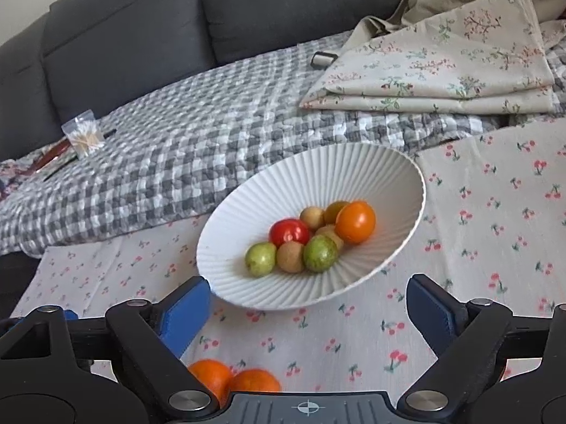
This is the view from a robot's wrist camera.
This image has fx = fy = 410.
Operator: For this image, determine the depth of the cherry-print cloth at pixel (542,215).
Robot: Roughly 29.6 centimeters.
Operator: Identify whichever of the orange tomato at pixel (355,222) and the white ribbed bowl at pixel (379,175) lies farther from the camera.
Robot: The white ribbed bowl is more distant.
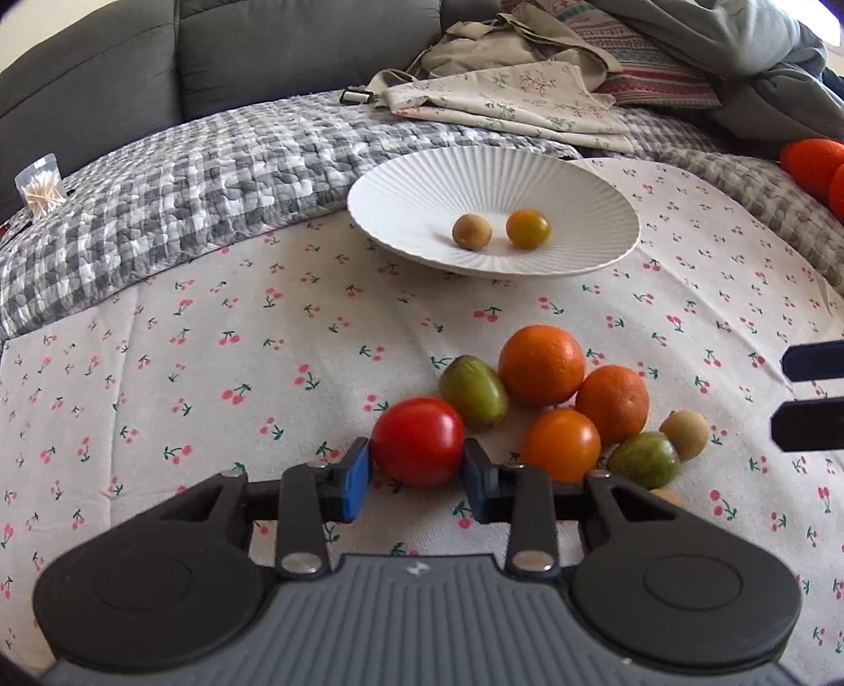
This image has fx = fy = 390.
Operator: For this image, determine the depth of the red tomato at pixel (417,439).
Robot: Roughly 14.0 centimeters.
Operator: Identify whichever of the white ribbed plate at pixel (409,203) and the green fruit at pixel (470,384) lies farther from the camera.
Robot: The white ribbed plate is more distant.
